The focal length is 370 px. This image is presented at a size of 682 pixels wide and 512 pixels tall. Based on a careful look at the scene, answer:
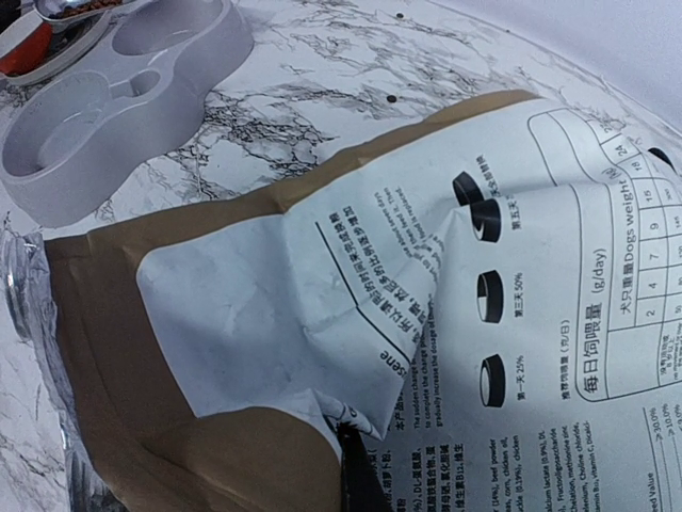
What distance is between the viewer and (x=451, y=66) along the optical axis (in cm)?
33.3

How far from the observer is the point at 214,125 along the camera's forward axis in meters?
0.30

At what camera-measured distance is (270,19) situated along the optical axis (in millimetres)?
367

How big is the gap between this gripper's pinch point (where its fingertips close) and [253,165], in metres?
0.23

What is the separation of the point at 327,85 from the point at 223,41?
0.11 m

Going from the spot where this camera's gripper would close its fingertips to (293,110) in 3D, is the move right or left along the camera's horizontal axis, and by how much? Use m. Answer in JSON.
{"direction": "left", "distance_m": 0.035}

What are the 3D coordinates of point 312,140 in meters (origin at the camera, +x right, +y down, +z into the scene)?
(-0.016, -0.092, 0.290)

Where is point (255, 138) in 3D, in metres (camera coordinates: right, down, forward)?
(-0.064, -0.096, 0.292)

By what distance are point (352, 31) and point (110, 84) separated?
0.840 feet

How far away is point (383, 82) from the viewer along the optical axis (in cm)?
32.0

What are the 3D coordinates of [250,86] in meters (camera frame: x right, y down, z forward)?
(-0.077, -0.157, 0.318)

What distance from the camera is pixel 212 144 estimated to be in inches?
11.40

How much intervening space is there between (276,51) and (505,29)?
29.5cm

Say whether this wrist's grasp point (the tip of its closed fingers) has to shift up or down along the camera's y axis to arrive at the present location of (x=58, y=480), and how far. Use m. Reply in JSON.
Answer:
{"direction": "down", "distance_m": 0.113}

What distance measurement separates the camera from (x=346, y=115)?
11.87 inches

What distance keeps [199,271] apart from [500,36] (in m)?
0.44

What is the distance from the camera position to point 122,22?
0.993ft

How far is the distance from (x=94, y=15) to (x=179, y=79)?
1.029 feet

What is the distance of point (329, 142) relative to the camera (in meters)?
0.29

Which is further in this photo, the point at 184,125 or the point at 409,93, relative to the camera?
the point at 409,93

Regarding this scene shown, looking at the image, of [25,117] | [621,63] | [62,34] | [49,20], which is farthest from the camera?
[62,34]

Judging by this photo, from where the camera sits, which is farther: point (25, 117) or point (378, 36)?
point (378, 36)

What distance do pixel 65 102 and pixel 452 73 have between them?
0.40 m

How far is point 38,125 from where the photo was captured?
27.3cm

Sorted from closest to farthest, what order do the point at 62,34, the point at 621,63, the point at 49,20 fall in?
the point at 49,20 → the point at 621,63 → the point at 62,34

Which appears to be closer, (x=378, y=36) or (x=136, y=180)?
(x=136, y=180)

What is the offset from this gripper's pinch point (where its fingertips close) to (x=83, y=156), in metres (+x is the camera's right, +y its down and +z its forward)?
(-0.195, -0.127, 0.141)
